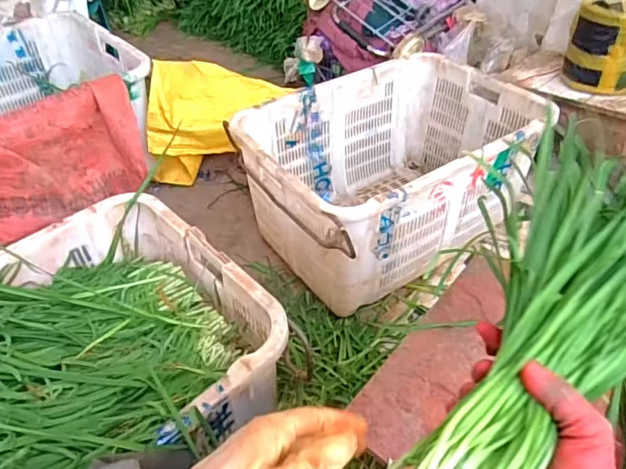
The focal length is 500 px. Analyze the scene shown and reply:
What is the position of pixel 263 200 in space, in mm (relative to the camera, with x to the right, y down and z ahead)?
(-118, -82, 1192)

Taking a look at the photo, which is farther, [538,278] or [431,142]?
[431,142]

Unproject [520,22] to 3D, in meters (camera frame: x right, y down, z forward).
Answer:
(0.796, -0.816, 1.903)

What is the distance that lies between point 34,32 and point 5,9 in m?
0.089

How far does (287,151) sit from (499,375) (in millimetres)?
1072

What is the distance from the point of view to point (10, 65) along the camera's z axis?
1425 millimetres

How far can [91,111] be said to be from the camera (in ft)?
3.911

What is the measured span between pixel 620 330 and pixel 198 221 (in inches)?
47.57

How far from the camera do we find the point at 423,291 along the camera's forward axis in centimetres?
122.0

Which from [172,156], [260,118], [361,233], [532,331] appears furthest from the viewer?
[172,156]

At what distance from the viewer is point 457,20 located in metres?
1.805

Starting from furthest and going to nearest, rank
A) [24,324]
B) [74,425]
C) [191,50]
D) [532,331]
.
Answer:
[191,50] → [24,324] → [74,425] → [532,331]

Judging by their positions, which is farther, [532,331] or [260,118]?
[260,118]

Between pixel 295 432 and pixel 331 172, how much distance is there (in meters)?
1.182

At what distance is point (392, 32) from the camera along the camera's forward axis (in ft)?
5.561

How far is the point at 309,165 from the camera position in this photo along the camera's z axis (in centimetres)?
139.7

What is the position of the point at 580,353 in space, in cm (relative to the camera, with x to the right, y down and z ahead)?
(19.1, 8.5, 35.4)

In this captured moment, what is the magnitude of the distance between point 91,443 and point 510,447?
489 mm

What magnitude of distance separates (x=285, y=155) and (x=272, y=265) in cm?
29.9

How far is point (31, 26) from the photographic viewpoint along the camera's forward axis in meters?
1.464

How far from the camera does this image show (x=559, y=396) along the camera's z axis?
319mm

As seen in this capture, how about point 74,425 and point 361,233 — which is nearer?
point 74,425

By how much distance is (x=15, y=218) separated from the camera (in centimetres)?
117.5
